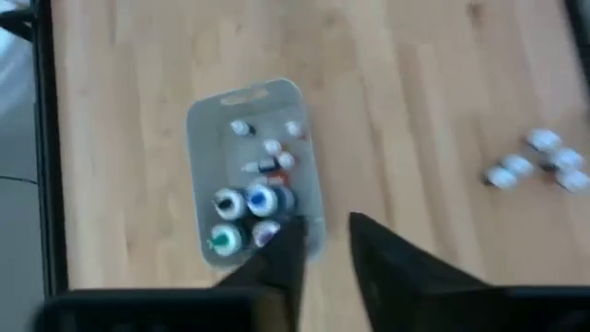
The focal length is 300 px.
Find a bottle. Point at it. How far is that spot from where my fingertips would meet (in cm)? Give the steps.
Where the fingertips would meet: pixel (325, 221), depth ≈ 11.0 cm
Bottle: pixel (271, 198), depth ≈ 29.3 cm
Forward = object depth - fingertip depth = 29.3 - 11.0 = 18.3 cm
Right of the fingertips ≈ -3.5 cm
Down from the fingertips ≈ 1.0 cm
Straight-line distance = sqrt(forward^2 + right^2 + down^2) = sqrt(18.3^2 + (-3.5)^2 + 1.0^2) = 18.7 cm
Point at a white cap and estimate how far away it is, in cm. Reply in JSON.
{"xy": [501, 178], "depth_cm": 30.3}
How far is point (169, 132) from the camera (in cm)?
44.1
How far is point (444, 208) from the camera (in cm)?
34.5
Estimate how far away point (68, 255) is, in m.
0.47
